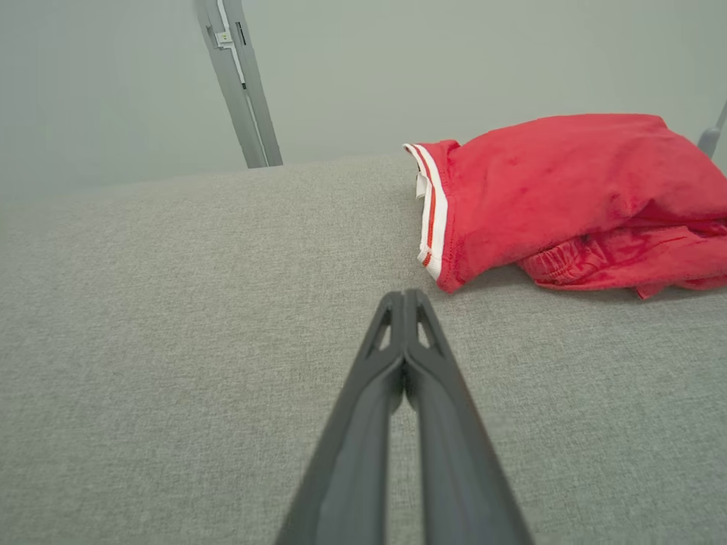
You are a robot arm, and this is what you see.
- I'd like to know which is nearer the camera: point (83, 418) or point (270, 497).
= point (270, 497)
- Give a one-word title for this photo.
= Laundry
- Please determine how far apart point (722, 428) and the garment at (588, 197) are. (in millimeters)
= 141
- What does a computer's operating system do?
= It manages the computer's hardware and lets other programs run on it.
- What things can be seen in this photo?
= A piece of red fabric with white trim, a grey textured surface, a pale wall, a grey metal strip and the gripper's dark jaws are in view.
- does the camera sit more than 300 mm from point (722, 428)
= No
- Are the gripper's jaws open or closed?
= Closed at the tips
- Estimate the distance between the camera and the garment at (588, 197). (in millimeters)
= 224
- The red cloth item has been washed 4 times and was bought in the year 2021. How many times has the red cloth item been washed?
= It has been washed 4 times.
